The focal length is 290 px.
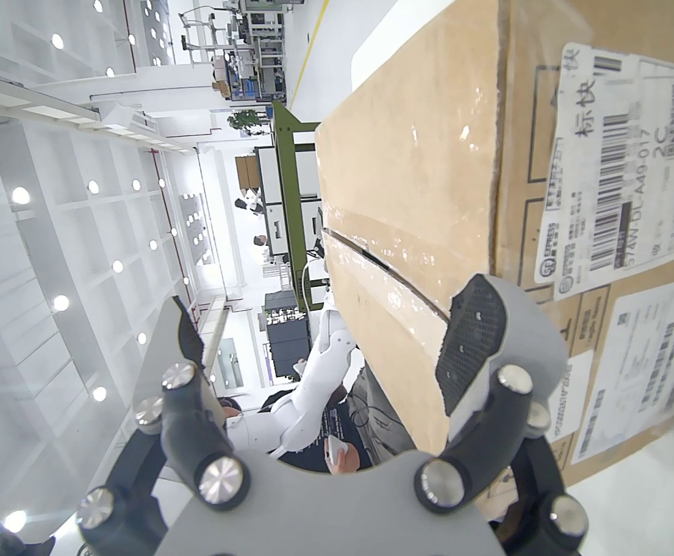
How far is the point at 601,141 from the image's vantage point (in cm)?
8.5

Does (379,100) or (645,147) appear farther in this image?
(379,100)

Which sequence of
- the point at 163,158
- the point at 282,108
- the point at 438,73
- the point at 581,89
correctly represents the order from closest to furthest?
the point at 581,89 < the point at 438,73 < the point at 282,108 < the point at 163,158

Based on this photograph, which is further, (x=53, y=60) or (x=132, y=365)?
(x=132, y=365)

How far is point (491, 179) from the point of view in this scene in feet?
0.291

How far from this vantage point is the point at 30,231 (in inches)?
149.24

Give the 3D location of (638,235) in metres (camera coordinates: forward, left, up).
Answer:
(0.102, -0.117, 0.017)

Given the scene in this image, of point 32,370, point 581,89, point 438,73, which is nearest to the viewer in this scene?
point 581,89

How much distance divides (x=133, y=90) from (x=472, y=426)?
6745 millimetres

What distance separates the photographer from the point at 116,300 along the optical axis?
193.00 inches

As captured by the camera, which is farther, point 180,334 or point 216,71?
point 216,71

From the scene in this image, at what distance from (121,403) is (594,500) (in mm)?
5906

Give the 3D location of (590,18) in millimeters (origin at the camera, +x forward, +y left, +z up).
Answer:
(72, -72, 74)

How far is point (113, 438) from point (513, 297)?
19.899ft

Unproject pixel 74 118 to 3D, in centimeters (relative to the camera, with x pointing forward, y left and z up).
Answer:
(411.0, 392.0, 237.4)

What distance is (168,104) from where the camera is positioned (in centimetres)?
502.2

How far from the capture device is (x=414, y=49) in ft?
0.386

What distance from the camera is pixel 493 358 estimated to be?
0.075 metres

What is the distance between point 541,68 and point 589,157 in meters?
0.033

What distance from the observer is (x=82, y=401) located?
13.307 feet

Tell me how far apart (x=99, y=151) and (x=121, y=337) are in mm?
3314

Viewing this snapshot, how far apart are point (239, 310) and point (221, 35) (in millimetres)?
5291

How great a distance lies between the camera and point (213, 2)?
463.5cm
